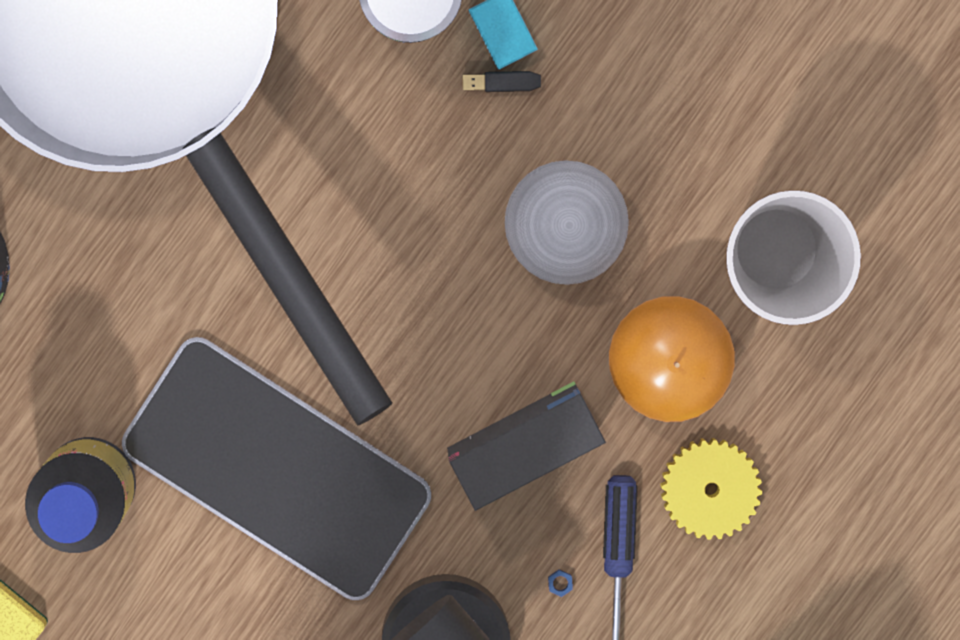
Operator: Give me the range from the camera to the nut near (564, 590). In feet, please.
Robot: 6.8 ft
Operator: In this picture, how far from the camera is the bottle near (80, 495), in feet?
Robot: 6.3 ft
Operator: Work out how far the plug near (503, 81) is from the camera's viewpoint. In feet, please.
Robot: 6.7 ft
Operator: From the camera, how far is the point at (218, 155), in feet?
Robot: 6.4 ft
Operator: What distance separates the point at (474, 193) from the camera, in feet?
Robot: 6.8 ft
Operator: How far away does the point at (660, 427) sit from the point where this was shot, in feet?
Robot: 6.8 ft
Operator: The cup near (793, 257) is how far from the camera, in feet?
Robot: 6.8 ft
